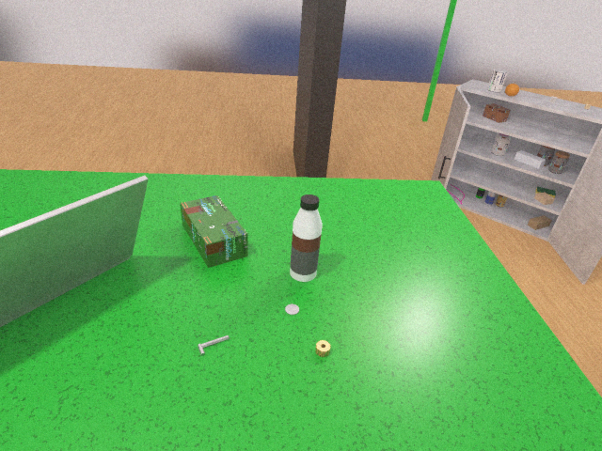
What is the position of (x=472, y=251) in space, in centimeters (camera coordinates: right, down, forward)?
(34.6, 5.2, 83.5)

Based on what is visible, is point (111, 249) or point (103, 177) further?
point (103, 177)

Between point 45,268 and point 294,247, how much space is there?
14.36 inches

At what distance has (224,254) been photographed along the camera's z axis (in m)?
0.739

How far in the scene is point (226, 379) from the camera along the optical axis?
1.811 ft

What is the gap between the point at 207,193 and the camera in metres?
0.955

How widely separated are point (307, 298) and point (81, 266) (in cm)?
35.8

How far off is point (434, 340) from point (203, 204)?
19.12 inches

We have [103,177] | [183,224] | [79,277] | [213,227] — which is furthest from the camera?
[103,177]

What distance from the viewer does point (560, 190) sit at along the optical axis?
7.888 ft

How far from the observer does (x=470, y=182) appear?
2476mm

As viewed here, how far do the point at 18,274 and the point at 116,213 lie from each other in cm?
14.3

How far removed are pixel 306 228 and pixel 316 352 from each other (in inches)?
7.53

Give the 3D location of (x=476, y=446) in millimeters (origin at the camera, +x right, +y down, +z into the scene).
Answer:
(211, 267, 498)

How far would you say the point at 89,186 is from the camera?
3.095ft

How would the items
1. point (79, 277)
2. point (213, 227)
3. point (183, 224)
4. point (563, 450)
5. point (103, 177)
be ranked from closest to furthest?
point (563, 450) < point (79, 277) < point (213, 227) < point (183, 224) < point (103, 177)

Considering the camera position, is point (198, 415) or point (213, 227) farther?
point (213, 227)

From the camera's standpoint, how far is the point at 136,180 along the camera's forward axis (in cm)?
58.8

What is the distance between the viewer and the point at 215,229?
2.443 feet

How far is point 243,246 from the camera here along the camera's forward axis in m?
0.752

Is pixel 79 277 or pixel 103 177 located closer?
pixel 79 277

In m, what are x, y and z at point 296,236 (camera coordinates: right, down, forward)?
(-0.007, 0.018, 0.678)

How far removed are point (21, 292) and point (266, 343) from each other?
34.8 cm
